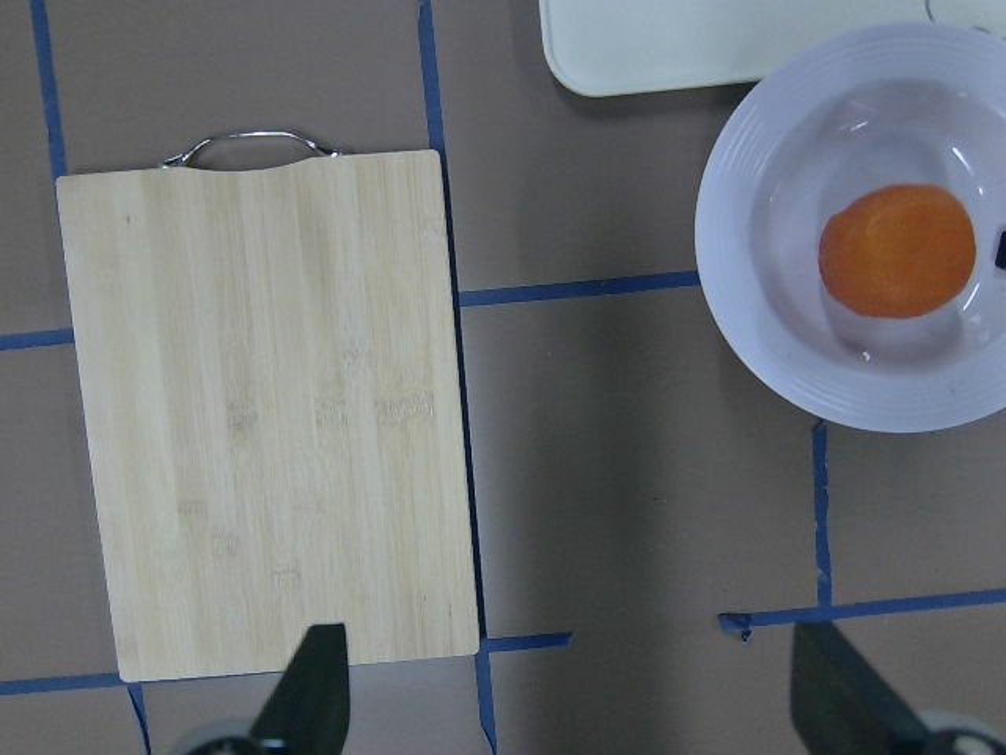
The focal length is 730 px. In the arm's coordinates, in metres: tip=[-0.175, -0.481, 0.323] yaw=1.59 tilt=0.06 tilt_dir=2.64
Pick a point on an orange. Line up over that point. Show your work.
Orange: pixel (896, 258)
Going straight down, the gripper lands at: (514, 437)
Error right in the image ≈ 0.205 m
Error up in the image ≈ 0.106 m
Image right, in the arm's axes = (cos(yaw), sin(yaw)) = (cos(1.59), sin(1.59)) = (-0.019, 1.000)
Image up, in the arm's axes = (-sin(yaw), cos(yaw)) = (-1.000, -0.019)
Move = error right × image right + error up × image up = 0.205 × (-0.019, 1.000) + 0.106 × (-1.000, -0.019) = (-0.110, 0.203) m
New position = tip + move = (-0.175, -0.481) + (-0.110, 0.203) = (-0.285, -0.278) m
Length of the move = √((-0.110)² + 0.203²) = 0.231 m
Lined up before moving (within 0.02 m)? 0.231 ≥ 0.02, so no
